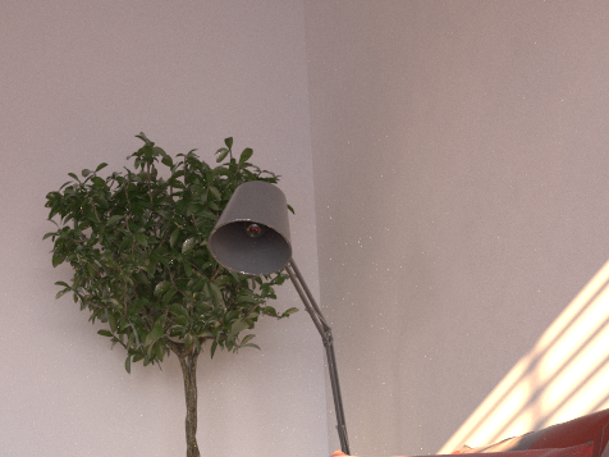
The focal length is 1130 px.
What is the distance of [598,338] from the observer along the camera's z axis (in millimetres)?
2326

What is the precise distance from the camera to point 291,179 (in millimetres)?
4141

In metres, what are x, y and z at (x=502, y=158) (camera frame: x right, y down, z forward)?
(0.46, -0.16, 2.75)

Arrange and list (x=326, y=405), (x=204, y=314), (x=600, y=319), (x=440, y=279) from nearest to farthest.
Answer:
1. (x=600, y=319)
2. (x=440, y=279)
3. (x=204, y=314)
4. (x=326, y=405)

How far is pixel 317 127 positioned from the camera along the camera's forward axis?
4.12 meters

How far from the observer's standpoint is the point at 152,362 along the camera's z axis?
11.9 ft

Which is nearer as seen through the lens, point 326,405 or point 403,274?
point 403,274

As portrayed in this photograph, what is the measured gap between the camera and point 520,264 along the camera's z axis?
2.65m

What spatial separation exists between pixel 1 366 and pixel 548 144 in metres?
2.01

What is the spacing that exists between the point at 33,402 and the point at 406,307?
1.30 metres

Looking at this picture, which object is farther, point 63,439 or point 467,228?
point 63,439

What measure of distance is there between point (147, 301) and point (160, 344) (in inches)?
5.9

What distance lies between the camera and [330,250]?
3.96m

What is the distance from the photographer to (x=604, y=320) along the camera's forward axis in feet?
7.57

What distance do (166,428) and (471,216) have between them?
1.44 meters

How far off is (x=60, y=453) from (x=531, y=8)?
207cm

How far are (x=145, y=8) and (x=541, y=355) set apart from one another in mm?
2204

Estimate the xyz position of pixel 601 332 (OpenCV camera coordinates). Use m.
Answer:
(0.59, 0.21, 2.31)

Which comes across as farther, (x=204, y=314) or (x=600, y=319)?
(x=204, y=314)

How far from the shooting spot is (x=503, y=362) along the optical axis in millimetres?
2712

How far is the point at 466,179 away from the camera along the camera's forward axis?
2.94m

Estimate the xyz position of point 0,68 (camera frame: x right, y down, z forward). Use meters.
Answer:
(-1.05, -0.55, 3.93)

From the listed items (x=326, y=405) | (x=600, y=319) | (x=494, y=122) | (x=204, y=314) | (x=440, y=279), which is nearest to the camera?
(x=600, y=319)
